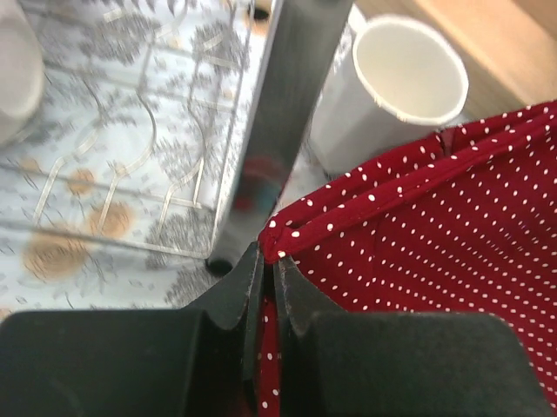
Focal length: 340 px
Input: Distance of point 290,168 from the lens?
Options: 4.9 inches | 8.9 inches
Output: 4.9 inches
Input: Distance of point 363,55 from the lens?
Options: 19.5 inches | 9.1 inches | 42.1 inches
Output: 9.1 inches
Input: Distance of point 315,165 from the lens?
Options: 22.0 inches | 12.2 inches
Output: 12.2 inches
